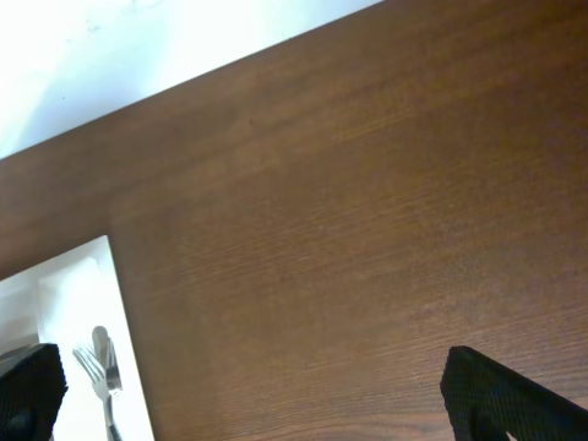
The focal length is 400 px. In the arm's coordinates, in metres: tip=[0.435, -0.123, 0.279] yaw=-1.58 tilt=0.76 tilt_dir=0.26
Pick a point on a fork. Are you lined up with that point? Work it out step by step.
Fork: pixel (87, 360)
Spot straight below the gripper: (327, 347)
Offset right in the picture: about -0.245 m
Offset up in the picture: about -0.015 m
Picture right, in the arm's axes = (cos(yaw), sin(yaw)) = (cos(-1.58), sin(-1.58)) = (-0.009, -1.000)
Picture up, in the arm's axes = (-sin(yaw), cos(yaw)) = (1.000, -0.009)
Move = offset right * picture right + offset up * picture up = -0.245 * (-0.009, -1.000) + (-0.015) * (1.000, -0.009) = (-0.013, 0.245) m
Goal = tip + move = (0.435, -0.123) + (-0.013, 0.245) = (0.422, 0.122) m
Distance to move = sqrt((-0.013)^2 + 0.245^2) = 0.245 m
Lined up (within 0.02 m)? 0.245 >= 0.02, so no
